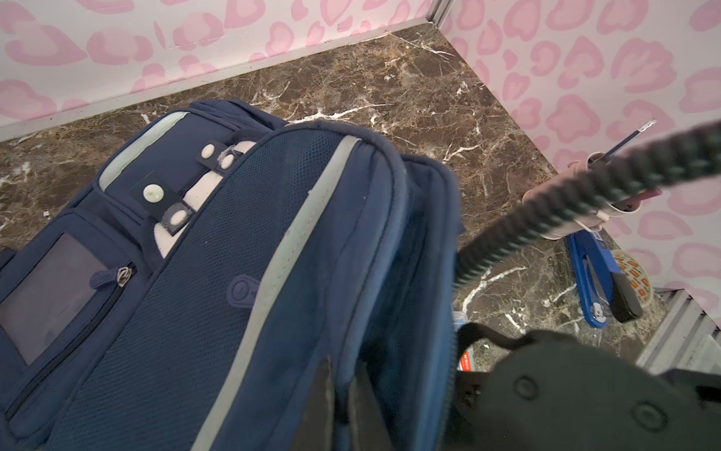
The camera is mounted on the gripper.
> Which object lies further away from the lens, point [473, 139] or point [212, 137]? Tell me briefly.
Point [473, 139] is further away.
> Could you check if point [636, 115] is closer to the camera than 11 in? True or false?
false
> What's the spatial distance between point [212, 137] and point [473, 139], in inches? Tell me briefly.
About 18.4 in.
